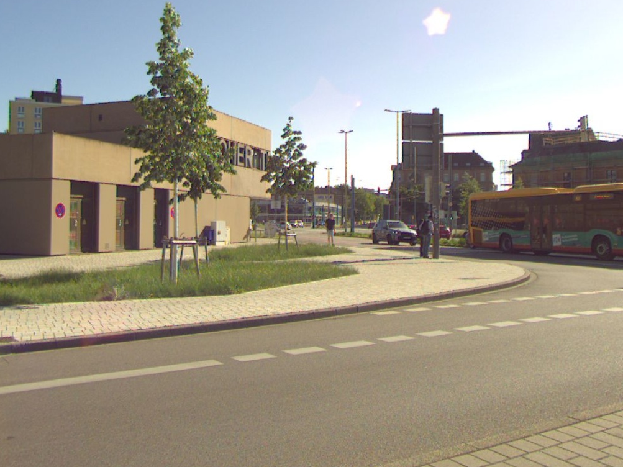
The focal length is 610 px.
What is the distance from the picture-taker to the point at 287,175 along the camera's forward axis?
26517mm

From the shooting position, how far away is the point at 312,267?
17.0 metres

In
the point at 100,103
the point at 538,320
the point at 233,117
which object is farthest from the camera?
the point at 233,117

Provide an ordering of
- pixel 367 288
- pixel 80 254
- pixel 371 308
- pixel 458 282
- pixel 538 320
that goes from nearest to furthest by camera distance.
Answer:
pixel 538 320 < pixel 371 308 < pixel 367 288 < pixel 458 282 < pixel 80 254

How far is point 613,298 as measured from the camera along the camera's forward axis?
11623mm

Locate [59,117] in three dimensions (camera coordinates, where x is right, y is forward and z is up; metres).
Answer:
(-14.21, 32.98, 6.30)

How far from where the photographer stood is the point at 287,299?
1036 centimetres

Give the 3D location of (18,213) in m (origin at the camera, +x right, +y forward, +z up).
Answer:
(-11.35, 22.60, 0.70)

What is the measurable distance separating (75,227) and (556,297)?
18.8 meters

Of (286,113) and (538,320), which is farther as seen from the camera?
(286,113)

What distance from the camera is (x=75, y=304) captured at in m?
9.77

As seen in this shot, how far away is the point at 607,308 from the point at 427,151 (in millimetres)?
17550

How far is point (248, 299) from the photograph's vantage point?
34.3ft

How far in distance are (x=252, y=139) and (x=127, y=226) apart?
14824 millimetres

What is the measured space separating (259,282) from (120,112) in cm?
2165

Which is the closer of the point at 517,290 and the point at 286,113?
the point at 517,290

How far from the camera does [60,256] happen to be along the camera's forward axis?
20.8 m

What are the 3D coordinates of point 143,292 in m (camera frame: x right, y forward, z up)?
(-3.24, 11.56, -1.09)

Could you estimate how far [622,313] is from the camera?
9679 mm

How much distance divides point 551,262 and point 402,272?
300 inches

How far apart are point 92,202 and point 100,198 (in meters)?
0.40

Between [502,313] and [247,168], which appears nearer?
[502,313]

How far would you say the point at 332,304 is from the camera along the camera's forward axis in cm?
1010
